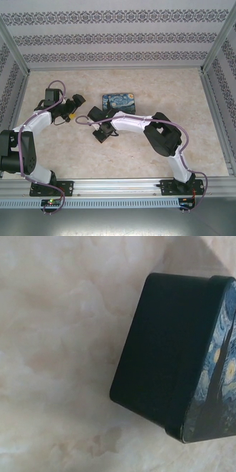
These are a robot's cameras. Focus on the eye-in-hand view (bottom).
hand lateral shift for the rectangular tin at pixel (x=174, y=354) (cm; positive means right): +4.3
jaw tips to the rectangular tin at pixel (x=174, y=354) forward along the tool axis (cm): 11.0
